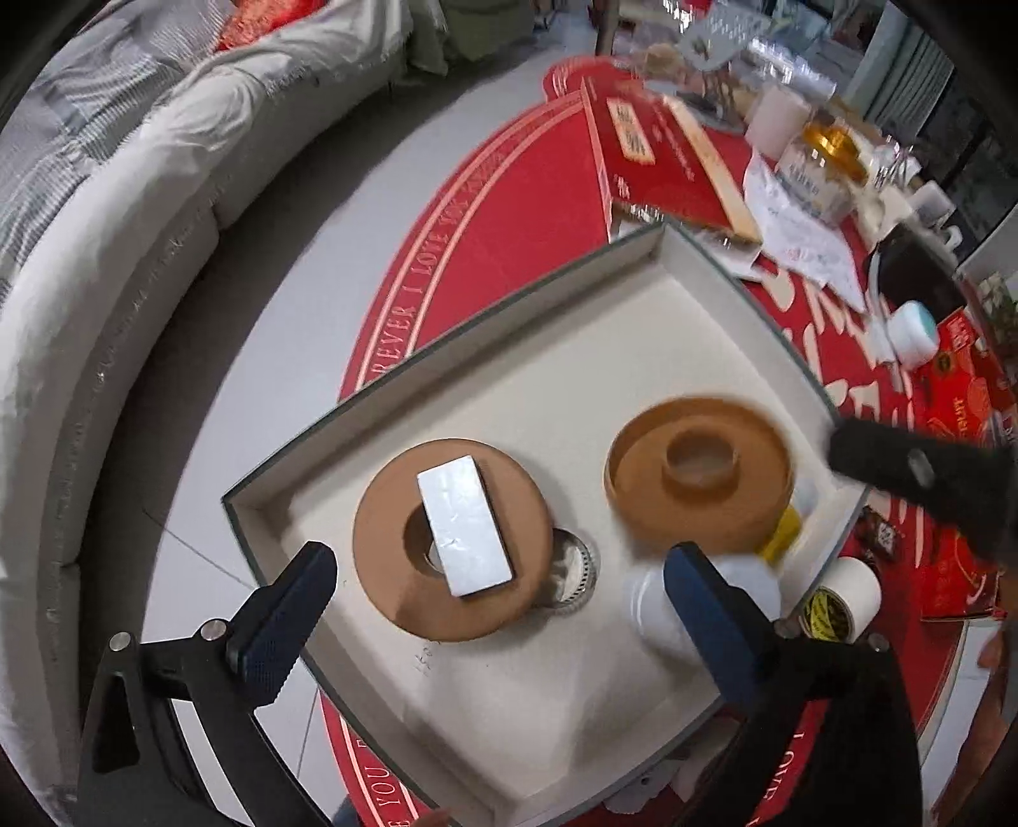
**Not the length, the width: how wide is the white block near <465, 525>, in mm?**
Around 23 millimetres

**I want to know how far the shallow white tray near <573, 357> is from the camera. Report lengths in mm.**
Around 201 millimetres

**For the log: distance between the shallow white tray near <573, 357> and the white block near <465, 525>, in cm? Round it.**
Around 11 centimetres

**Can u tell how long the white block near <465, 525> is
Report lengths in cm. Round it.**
Around 5 centimetres

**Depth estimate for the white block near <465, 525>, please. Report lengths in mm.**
Around 138 millimetres

